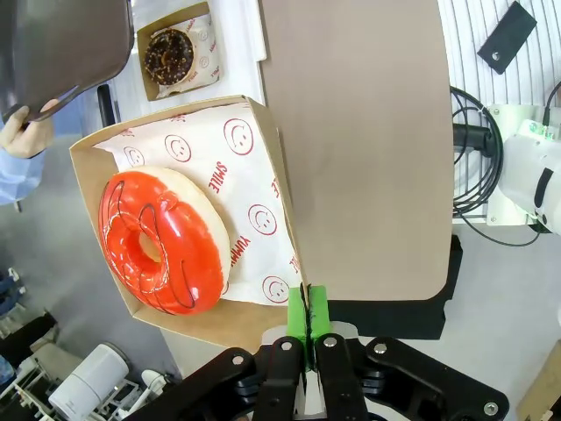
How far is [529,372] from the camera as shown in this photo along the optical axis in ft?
4.398

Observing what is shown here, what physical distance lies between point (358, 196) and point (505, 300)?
1270 mm

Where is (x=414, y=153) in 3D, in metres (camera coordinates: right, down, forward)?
(0.193, -0.087, 0.424)

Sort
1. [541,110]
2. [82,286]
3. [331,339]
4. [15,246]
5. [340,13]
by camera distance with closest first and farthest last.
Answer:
[331,339], [340,13], [541,110], [82,286], [15,246]

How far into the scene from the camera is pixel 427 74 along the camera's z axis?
0.376 metres

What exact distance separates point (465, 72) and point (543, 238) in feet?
3.403

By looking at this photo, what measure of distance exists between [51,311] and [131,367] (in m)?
1.305

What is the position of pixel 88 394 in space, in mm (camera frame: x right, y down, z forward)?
(-1652, 1552, 2086)

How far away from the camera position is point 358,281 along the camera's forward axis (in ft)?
1.727

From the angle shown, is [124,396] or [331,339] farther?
[124,396]

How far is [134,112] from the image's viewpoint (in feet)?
1.706

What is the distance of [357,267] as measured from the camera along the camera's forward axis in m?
0.517

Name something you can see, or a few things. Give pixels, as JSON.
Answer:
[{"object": "cardboard box", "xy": [188, 320]}, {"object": "red glazed donut", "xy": [163, 240]}]

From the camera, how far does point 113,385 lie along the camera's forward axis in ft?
7.851

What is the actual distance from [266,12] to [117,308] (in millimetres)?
2564

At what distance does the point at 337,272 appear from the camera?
531 mm

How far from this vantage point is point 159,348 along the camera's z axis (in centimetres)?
233.4

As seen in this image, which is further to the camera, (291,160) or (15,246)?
(15,246)
